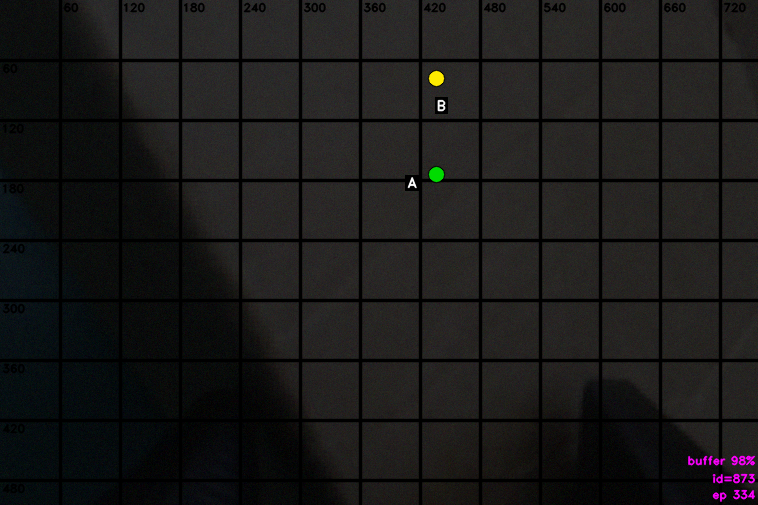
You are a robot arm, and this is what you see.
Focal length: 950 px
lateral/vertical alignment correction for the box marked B The in-plane displacement between the gripper axis and the box marked B amounts to 0.1 inches right and 1.7 inches up.
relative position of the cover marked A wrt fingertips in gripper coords The three-part move needed to put the fingertips on the cover marked A is 0.1 inches right, 1.3 inches up and 0.4 inches forward.
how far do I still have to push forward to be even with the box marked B For the fingertips to be even with the box marked B, the arm must advance 0.6 inches.
